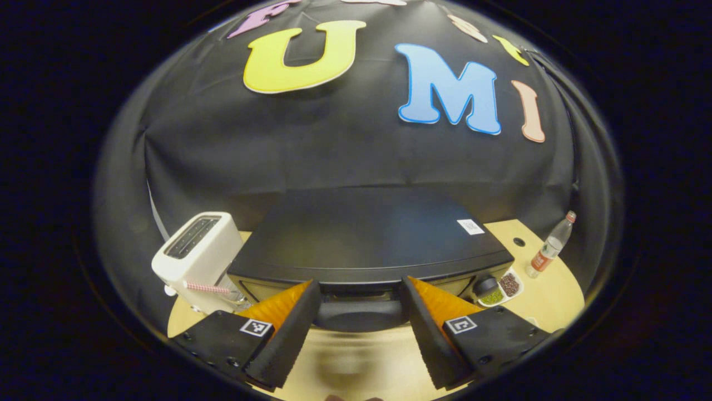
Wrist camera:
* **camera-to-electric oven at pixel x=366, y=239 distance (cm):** 20.8
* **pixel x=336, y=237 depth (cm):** 21.2
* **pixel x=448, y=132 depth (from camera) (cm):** 39.6
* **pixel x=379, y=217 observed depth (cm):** 25.7
